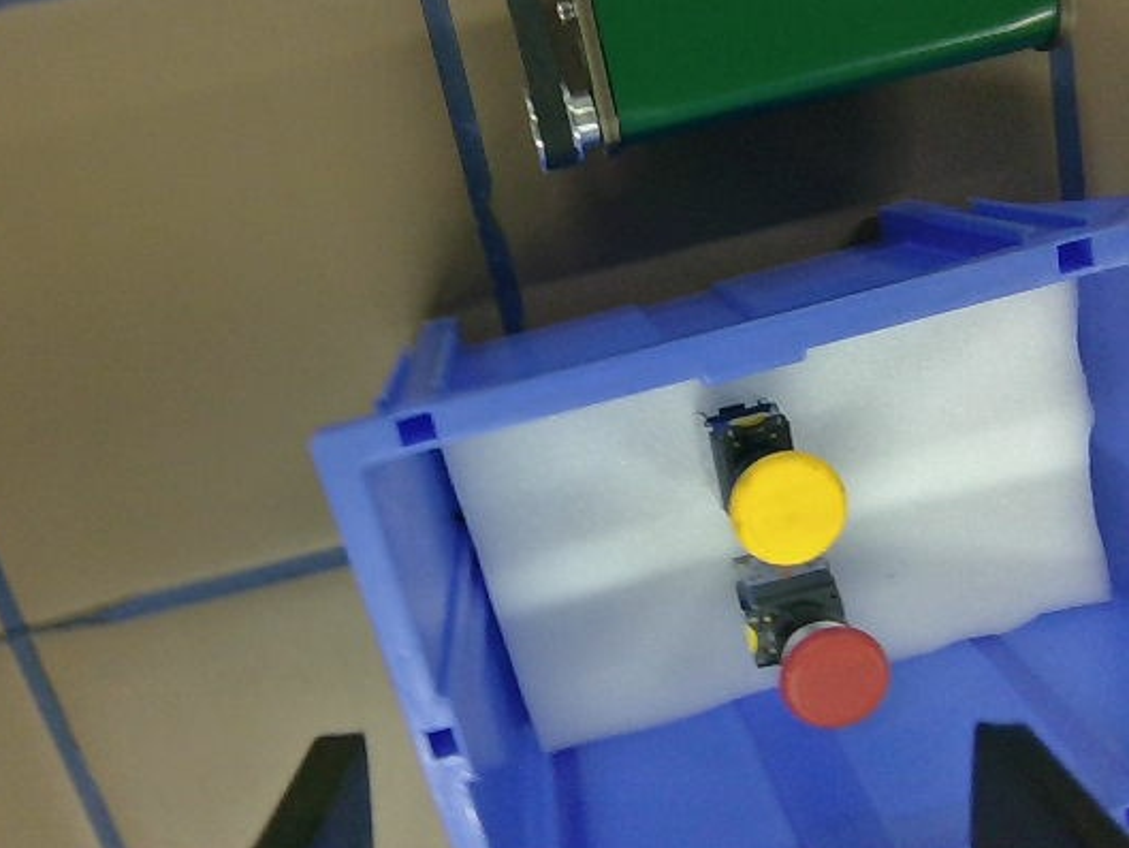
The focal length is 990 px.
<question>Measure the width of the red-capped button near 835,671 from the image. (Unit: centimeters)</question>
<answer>3.7cm</answer>
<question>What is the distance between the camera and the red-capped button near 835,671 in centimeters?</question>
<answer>33.7cm</answer>
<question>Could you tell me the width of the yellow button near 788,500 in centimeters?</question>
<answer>3.8cm</answer>
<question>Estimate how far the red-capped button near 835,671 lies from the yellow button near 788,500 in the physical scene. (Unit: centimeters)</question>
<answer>6.2cm</answer>
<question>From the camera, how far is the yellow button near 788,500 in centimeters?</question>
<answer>32.8cm</answer>
